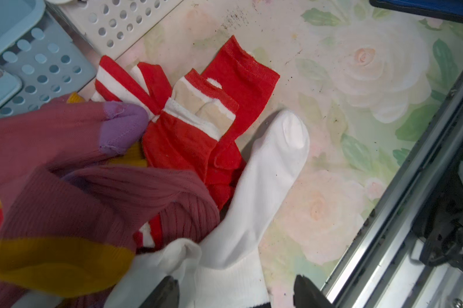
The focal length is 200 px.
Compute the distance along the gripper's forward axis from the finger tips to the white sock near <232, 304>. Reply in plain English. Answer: Along where the gripper points, the separation between its tips and the white sock near <232, 304> is 4.3 cm.
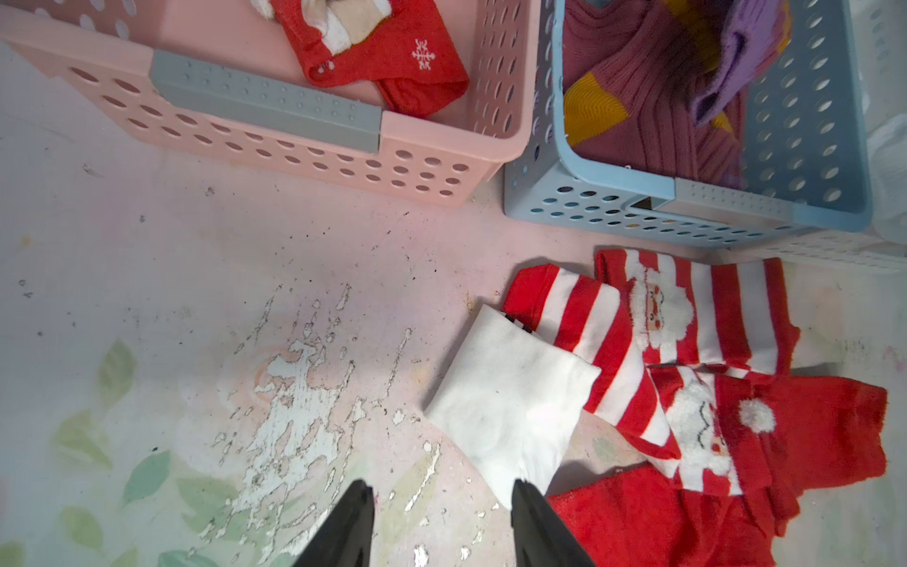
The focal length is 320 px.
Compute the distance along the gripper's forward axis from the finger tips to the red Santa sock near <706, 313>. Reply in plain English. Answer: Along where the gripper points, the separation between its tips and the red Santa sock near <706, 313> is 15.3 cm.
